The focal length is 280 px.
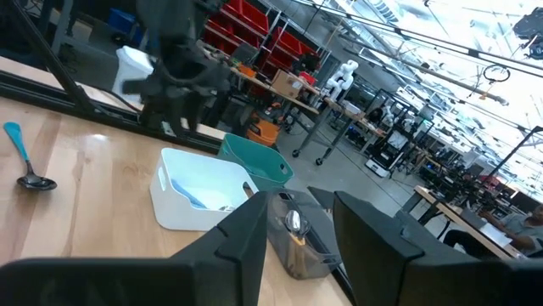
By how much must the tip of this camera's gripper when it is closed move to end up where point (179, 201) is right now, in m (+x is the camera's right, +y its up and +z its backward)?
(-0.161, -0.059, -0.328)

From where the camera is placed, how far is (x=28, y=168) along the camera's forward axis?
406mm

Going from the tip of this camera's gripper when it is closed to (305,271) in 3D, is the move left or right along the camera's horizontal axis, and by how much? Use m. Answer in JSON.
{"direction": "right", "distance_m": 0.053}

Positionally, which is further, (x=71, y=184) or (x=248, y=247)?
(x=71, y=184)

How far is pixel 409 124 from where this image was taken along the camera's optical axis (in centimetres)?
540.7

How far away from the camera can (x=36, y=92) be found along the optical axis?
1.786 ft

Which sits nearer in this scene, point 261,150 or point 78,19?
point 261,150

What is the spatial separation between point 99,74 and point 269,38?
2871 millimetres

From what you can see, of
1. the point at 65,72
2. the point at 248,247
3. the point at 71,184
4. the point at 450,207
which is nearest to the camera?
the point at 248,247

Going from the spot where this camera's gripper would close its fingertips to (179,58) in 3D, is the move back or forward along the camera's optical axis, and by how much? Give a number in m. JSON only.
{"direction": "forward", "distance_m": 0.298}

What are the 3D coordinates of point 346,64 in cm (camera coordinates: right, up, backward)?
(96.4, 117.6, -359.7)

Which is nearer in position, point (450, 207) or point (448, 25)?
point (450, 207)

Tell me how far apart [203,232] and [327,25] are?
19.366 feet

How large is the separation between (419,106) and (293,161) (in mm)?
3403

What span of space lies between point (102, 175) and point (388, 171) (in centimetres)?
563.9

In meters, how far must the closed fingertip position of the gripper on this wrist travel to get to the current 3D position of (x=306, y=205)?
0.613

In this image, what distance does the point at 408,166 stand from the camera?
541.3cm

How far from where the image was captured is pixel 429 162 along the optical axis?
208.30 inches

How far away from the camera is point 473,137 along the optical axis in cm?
501.6

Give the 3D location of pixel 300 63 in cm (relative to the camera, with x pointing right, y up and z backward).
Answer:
(48.0, 158.5, -481.3)

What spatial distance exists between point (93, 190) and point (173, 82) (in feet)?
0.735

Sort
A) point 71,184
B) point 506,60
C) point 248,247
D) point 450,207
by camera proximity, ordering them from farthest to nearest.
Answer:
point 506,60
point 450,207
point 71,184
point 248,247

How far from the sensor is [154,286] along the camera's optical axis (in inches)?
1.38

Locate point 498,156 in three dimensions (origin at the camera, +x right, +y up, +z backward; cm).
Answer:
(398.2, -5.9, -478.5)

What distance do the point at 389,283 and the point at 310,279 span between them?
1.793ft

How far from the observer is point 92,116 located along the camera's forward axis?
1.949 feet

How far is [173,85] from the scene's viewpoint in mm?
408
